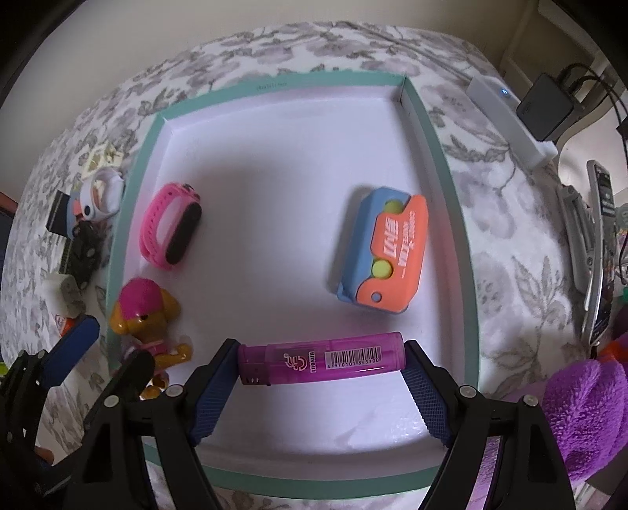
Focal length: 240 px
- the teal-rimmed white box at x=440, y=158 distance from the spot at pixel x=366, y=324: 11.5 cm
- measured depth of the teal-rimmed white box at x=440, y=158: 12.7 cm
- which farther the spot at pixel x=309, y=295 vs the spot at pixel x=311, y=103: the spot at pixel x=311, y=103
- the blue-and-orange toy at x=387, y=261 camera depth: 12.0 cm
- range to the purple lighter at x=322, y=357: 10.3 cm
